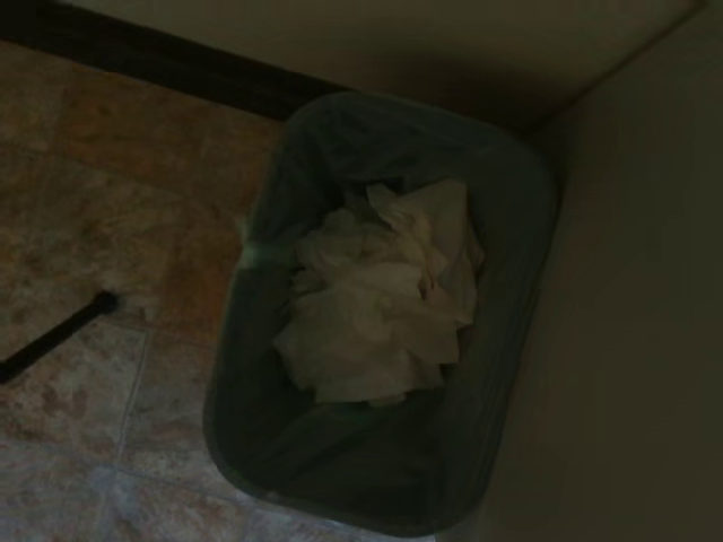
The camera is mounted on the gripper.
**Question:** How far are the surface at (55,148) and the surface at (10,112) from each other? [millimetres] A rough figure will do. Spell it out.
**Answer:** eighty-six millimetres

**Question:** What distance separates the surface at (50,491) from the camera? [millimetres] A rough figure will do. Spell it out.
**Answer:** one thousand seven millimetres

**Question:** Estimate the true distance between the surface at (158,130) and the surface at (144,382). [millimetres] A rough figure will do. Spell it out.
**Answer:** three hundred seventy-six millimetres

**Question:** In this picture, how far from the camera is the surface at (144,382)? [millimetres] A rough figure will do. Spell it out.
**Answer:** one thousand eleven millimetres

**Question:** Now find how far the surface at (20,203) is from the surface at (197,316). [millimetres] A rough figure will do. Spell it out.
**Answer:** three hundred eight millimetres

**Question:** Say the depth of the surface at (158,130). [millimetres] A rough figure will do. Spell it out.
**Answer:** one thousand nineteen millimetres

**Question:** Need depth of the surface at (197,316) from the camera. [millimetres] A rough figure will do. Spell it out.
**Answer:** one thousand fifteen millimetres

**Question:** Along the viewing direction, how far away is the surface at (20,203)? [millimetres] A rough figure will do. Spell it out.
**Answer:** one thousand twelve millimetres

